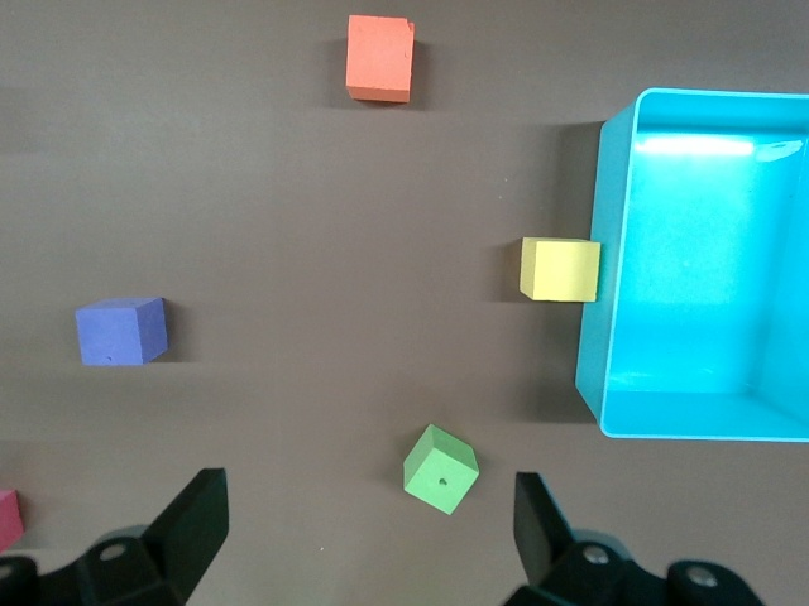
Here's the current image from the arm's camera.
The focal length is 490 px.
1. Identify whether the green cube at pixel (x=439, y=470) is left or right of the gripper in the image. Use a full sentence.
The lateral correction needed for the green cube at pixel (x=439, y=470) is to the right.
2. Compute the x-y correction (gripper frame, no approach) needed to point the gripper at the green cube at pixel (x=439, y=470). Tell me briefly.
It's 48 mm to the right and 162 mm down.
